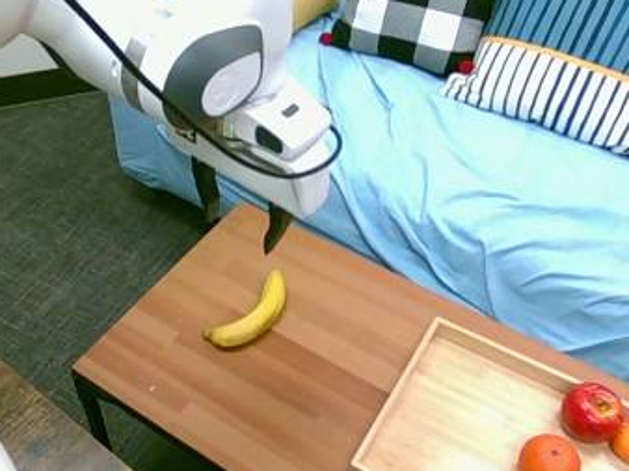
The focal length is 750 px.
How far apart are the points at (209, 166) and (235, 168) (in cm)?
5.3
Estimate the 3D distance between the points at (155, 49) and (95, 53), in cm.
6.5
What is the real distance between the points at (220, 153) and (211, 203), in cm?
9.8
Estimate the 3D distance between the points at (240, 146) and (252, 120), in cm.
7.1
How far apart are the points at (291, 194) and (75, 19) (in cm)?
27.4
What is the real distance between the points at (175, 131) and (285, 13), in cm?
22.5
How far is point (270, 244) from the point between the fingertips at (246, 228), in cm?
4.9
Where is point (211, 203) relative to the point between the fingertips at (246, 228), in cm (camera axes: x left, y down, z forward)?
4.2, -2.9, -0.1
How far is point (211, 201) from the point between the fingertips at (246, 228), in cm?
5.2
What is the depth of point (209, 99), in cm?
61.0
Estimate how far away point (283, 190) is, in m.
0.771
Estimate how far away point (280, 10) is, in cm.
64.8
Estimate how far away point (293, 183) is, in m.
0.753
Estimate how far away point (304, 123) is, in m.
0.712
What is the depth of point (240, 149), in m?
0.780
